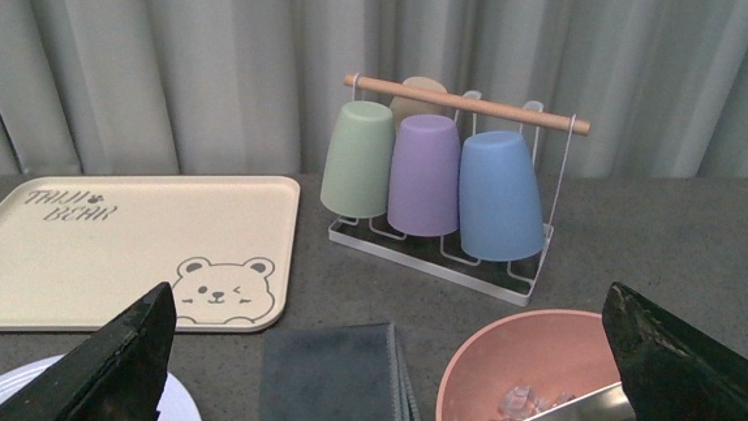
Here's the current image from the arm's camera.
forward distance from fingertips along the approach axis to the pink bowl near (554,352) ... 0.19 meters
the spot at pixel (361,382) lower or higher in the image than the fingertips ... Lower
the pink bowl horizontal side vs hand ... Right
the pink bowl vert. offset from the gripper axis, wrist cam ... 0.23 meters down
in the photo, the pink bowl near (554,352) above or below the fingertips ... Below
